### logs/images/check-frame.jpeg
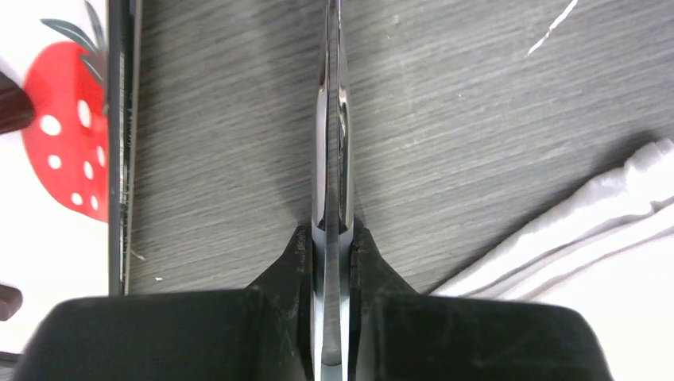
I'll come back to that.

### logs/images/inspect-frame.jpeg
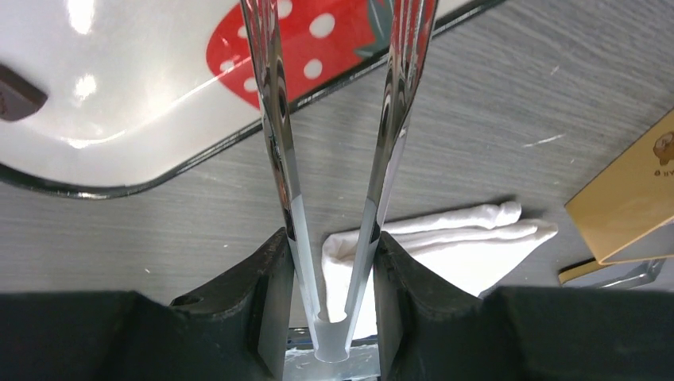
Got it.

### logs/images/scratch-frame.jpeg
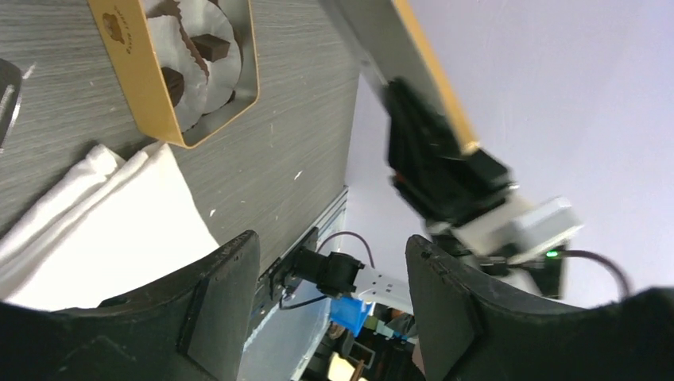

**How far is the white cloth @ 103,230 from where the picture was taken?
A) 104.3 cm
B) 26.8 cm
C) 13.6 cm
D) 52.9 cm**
B

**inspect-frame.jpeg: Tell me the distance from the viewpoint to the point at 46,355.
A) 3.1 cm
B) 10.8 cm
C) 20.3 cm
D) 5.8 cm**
A

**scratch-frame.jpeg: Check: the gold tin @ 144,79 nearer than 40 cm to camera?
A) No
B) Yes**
B

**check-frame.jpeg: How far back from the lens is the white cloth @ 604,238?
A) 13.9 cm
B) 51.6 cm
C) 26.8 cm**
A

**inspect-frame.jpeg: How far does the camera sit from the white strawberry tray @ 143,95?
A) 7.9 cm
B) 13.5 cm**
B

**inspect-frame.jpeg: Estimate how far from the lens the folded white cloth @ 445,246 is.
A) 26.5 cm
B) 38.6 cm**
A

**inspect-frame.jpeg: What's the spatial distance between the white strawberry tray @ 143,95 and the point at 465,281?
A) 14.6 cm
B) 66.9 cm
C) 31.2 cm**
C

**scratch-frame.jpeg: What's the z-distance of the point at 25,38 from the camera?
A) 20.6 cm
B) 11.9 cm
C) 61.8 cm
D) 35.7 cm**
A

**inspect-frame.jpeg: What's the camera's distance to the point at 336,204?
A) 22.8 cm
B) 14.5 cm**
A

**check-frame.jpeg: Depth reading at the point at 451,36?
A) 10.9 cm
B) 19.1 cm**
A

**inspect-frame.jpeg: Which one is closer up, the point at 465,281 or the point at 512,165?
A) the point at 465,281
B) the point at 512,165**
B

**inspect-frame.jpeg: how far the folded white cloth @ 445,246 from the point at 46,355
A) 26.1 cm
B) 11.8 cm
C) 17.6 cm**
A

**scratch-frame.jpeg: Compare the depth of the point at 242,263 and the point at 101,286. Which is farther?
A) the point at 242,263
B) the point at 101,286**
B

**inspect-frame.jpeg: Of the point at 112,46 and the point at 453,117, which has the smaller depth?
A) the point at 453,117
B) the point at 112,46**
B

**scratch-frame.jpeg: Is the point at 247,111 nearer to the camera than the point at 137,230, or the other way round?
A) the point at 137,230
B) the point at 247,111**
A

